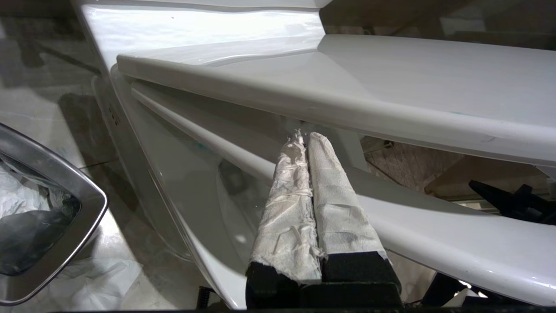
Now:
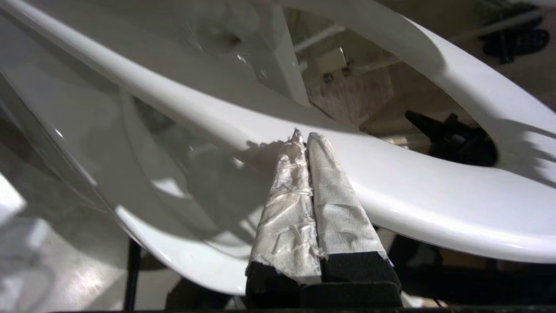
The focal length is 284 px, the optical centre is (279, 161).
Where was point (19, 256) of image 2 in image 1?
[116, 291]
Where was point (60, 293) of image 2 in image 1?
out of view
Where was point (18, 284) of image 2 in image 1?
out of view
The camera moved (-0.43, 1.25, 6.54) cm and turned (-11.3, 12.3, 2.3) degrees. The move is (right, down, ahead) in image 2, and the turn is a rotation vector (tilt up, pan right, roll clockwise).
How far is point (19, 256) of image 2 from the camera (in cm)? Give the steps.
Match in image 1: (116, 291)
Lens distortion: small
Without the rotation = (116, 291) rotated by (11.3, -12.3, -2.3) degrees = (45, 251)
Disparity in x = 45 - 19 = 26 px
Pixels from centre = 45 - 279 = -234 px
Depth = (focal length × move right - pixels from centre × move ahead) / disparity = (284 × (-0.43) - (-234) × 6.54) / 26 = (-122.12 - (-1530.36)) / 26 = 1408.24 / 26 = 54.2 cm
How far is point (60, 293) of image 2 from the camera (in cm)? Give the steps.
Match in image 1: out of view, so can't triangulate
Depth by eye ≈ 56.9 cm
